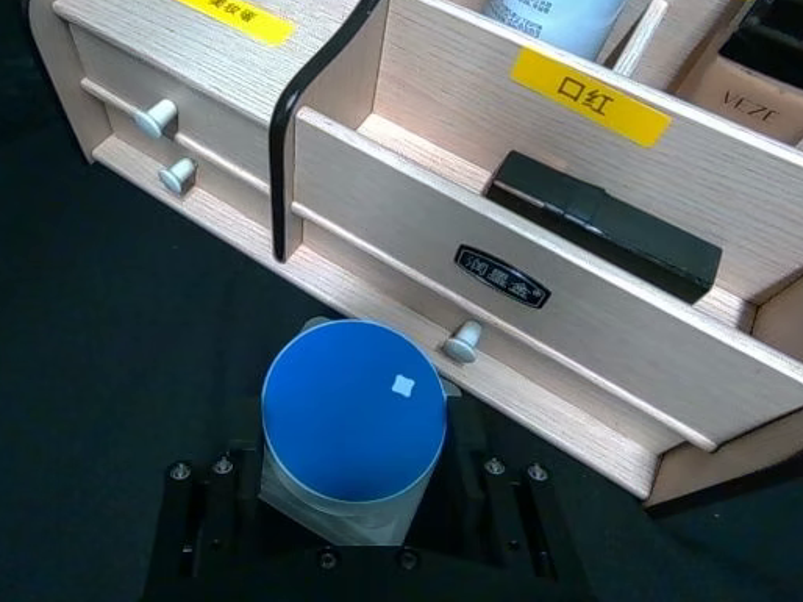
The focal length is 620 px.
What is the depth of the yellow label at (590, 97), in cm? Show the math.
Physical span ≈ 4.9 cm
Endpoints: (518, 61), (663, 134)
Span in the image = √((663 − 518)² + (134 − 61)²) = 162 px
Distance from the camera = focal length × physical span / span in the image = 620 × 4.9 / 162 = 18.8 cm
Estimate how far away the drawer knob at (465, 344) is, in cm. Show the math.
Physical span ≈ 1.4 cm
Endpoints: (453, 357), (480, 330)
Span in the image = √((480 − 453)² + (357 − 330)²) = 38 px
Distance from the camera = focal length × physical span / span in the image = 620 × 1.4 / 38 = 22.8 cm
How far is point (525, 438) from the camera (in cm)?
22.5
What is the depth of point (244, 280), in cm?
25.7
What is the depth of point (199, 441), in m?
0.220
